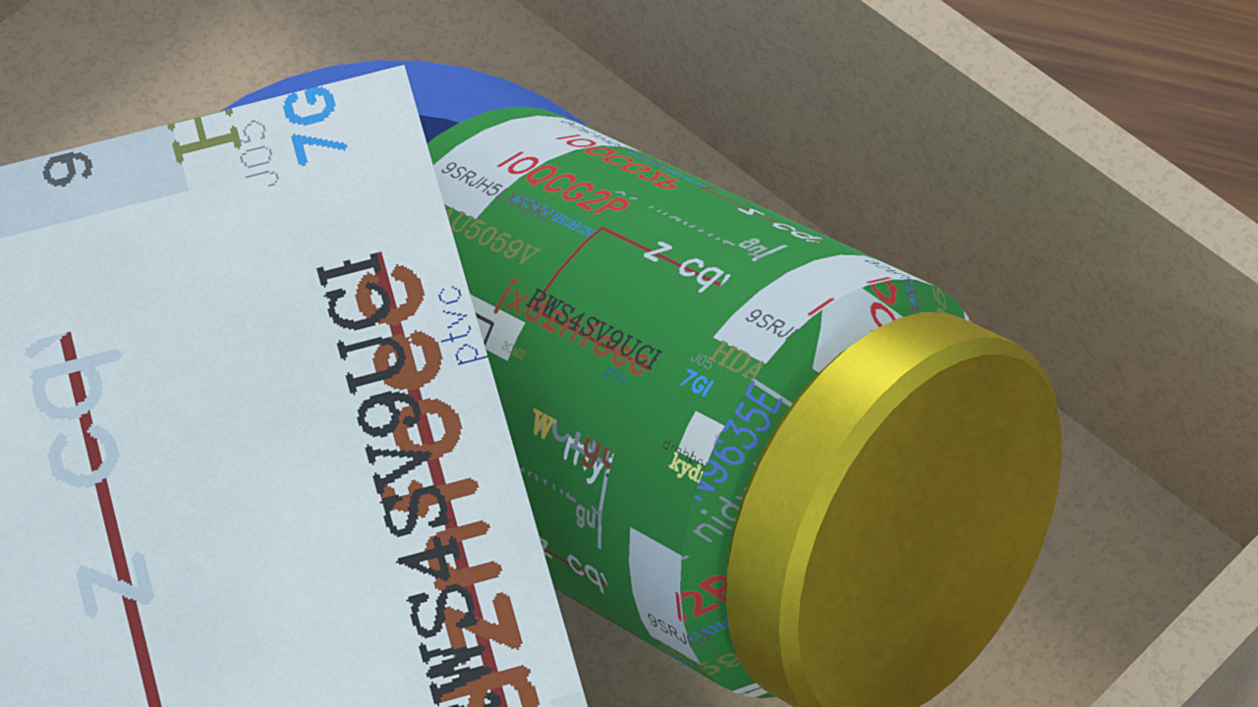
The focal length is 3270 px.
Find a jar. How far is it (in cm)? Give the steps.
Position in the image: (746, 421)
Edge pixels: (478, 326), (1028, 577)
Size in pixels = √((1028 − 478)² + (577 − 326)²) = 605 px
Real size ≈ 9.8 cm
Depth = focal length × real size / size in pixels = 3270 × 9.8 / 605 = 53.0 cm
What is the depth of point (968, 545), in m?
0.516
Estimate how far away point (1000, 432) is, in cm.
51.0
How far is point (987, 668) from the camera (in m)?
0.602
